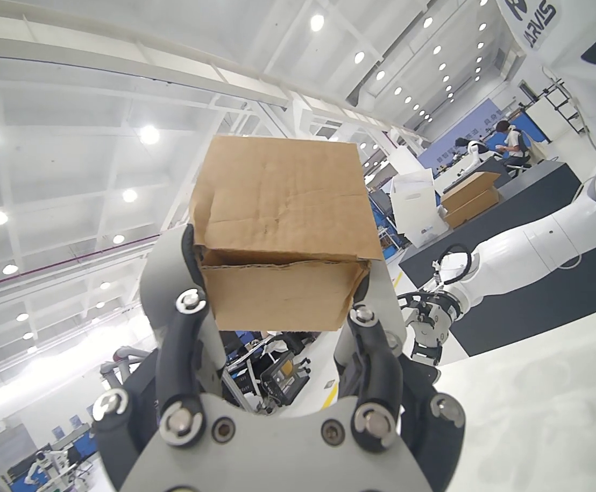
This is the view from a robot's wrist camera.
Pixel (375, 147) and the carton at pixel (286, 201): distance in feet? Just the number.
26.3
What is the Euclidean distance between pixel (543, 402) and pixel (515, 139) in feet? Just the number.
18.2
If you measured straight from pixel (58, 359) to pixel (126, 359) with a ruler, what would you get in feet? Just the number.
15.6
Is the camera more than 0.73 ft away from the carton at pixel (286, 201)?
no
